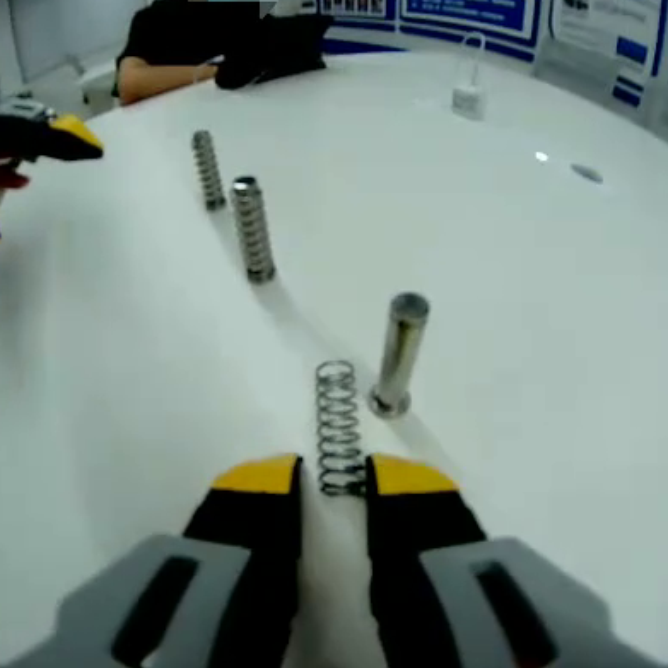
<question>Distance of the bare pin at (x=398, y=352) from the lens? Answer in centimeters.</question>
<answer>10.6 cm</answer>
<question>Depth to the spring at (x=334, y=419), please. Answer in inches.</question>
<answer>5.2 in</answer>
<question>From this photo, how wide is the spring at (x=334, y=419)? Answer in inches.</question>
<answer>0.6 in</answer>
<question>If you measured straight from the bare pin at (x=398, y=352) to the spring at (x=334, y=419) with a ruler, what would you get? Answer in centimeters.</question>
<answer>4.5 cm</answer>
